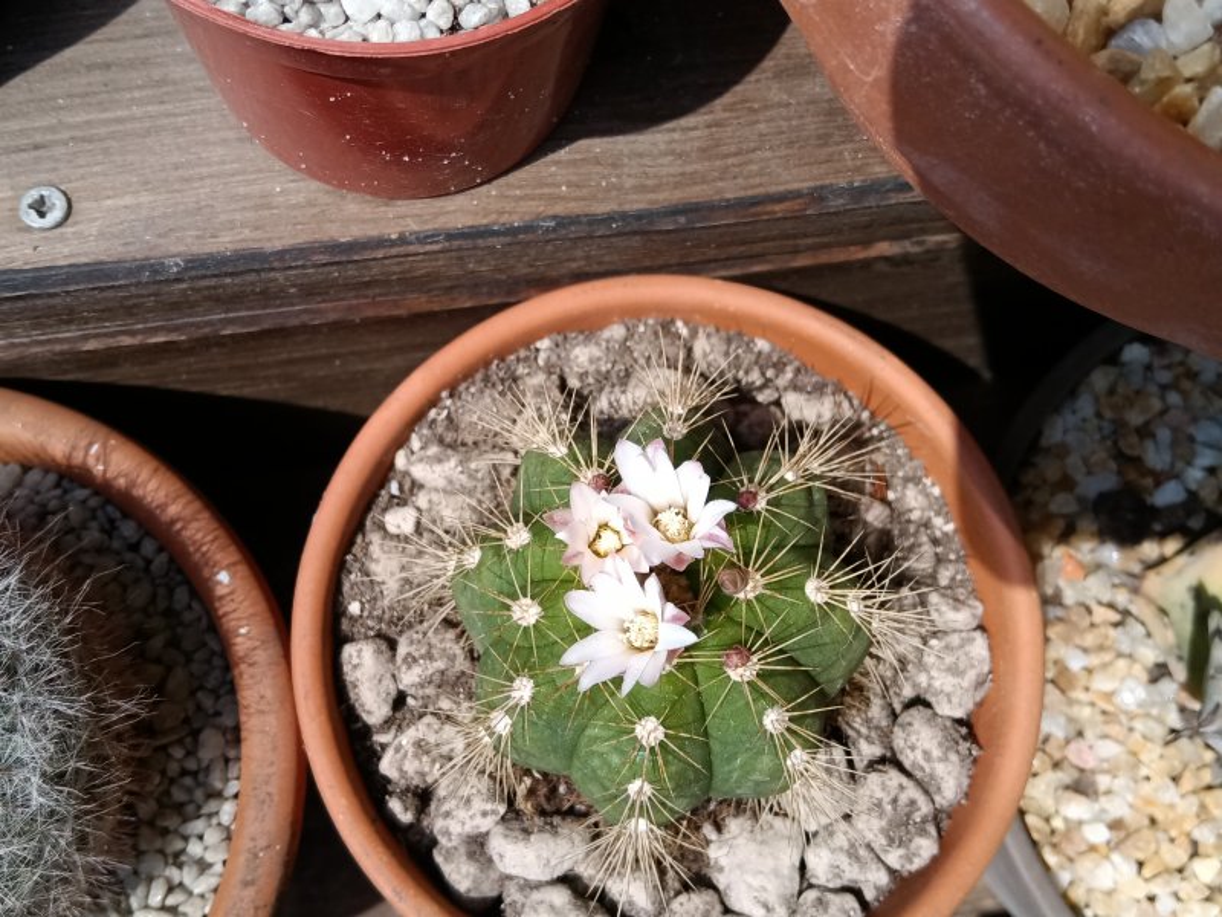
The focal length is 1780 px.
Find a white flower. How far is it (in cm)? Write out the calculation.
Location: (625, 628)
Edges: (619, 558), (630, 690)
Apparent size = sqrt((630 - 619)**2 + (690 - 558)**2) = 132 px
True size ~ 2.1 cm
Distance = focal length * true size / apparent size = 1780 * 2.1 / 132 = 28.3 cm
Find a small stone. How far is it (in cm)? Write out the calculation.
Location: (536, 847)
Edges: (488, 850), (587, 842)
Apparent size = sqrt((587 - 488)**2 + (850 - 842)**2) = 99 px
True size ~ 1.9 cm
Distance = focal length * true size / apparent size = 1780 * 1.9 / 99 = 34.2 cm
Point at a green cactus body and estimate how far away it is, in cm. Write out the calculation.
Location: (706, 685)
Edges: (480, 676), (856, 618)
Apparent size = sqrt((856 - 480)**2 + (676 - 618)**2) = 380 px
True size ~ 6.7 cm
Distance = focal length * true size / apparent size = 1780 * 6.7 / 380 = 31.4 cm
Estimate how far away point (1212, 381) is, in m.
0.42
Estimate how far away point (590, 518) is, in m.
0.29
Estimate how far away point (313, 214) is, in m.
0.35
